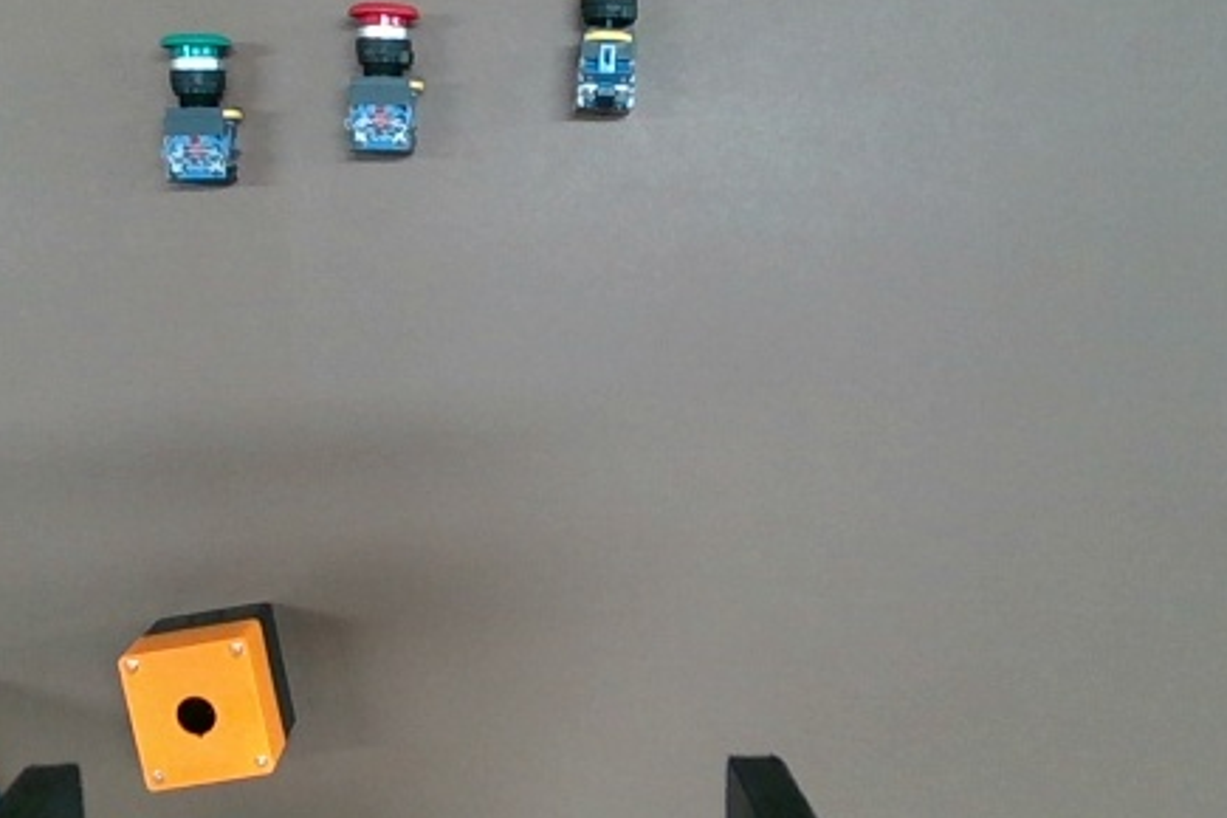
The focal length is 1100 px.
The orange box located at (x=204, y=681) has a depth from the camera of 583 mm.
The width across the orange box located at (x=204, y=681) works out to 84 mm.
